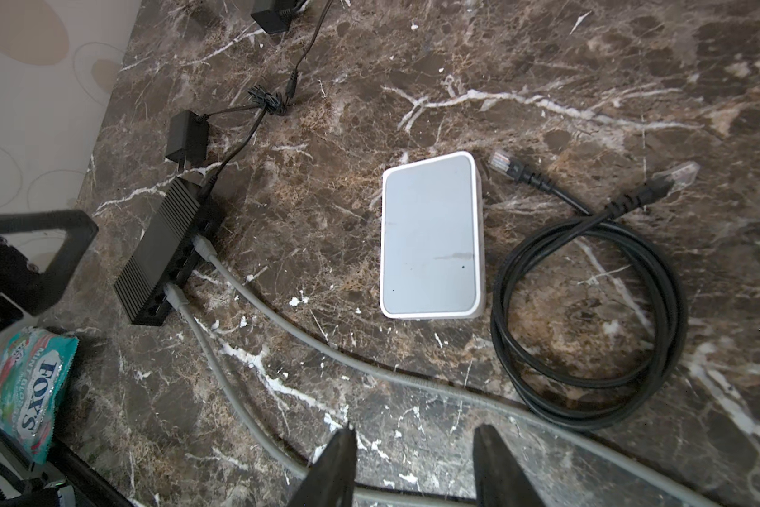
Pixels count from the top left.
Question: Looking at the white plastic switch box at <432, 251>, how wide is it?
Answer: The white plastic switch box at <432, 251>: about 2.8 inches.

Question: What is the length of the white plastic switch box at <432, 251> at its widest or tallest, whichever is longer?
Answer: 4.1 inches end to end.

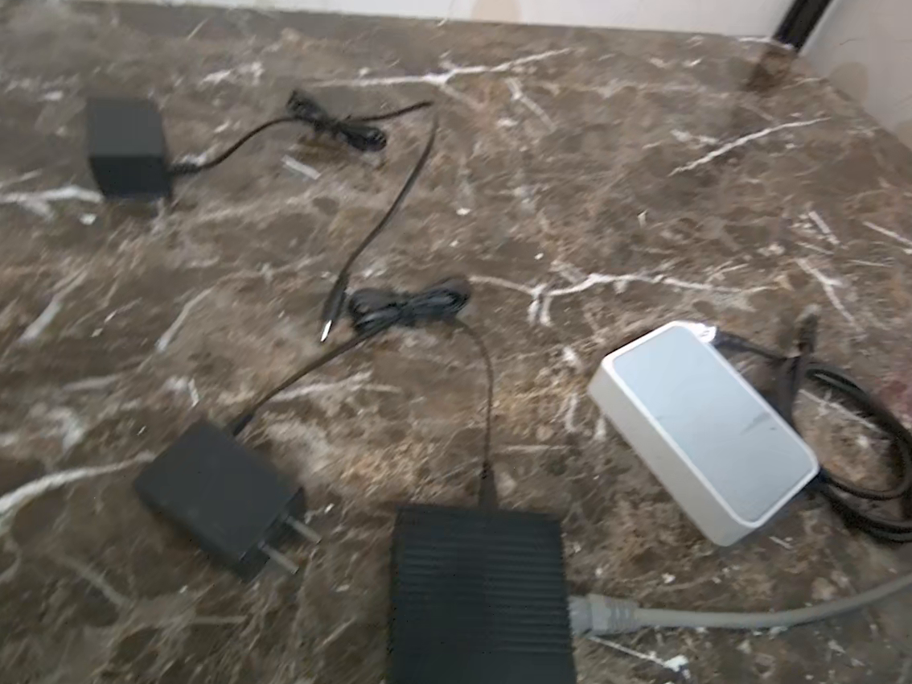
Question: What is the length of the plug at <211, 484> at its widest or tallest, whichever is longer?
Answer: 2.1 inches end to end.

